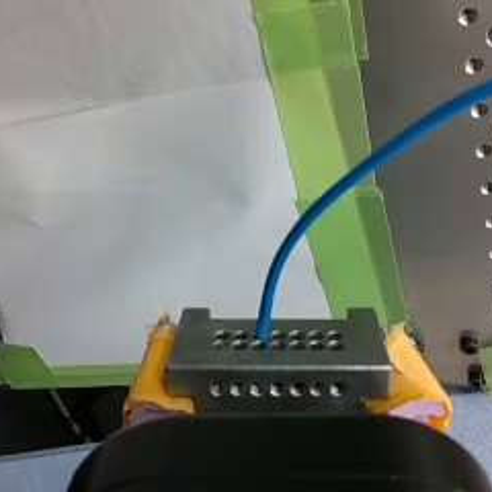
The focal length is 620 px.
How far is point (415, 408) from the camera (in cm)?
11.5
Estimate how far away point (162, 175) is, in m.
0.33
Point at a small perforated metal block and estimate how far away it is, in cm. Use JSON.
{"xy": [320, 367], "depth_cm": 11.2}
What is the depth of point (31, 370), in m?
0.49
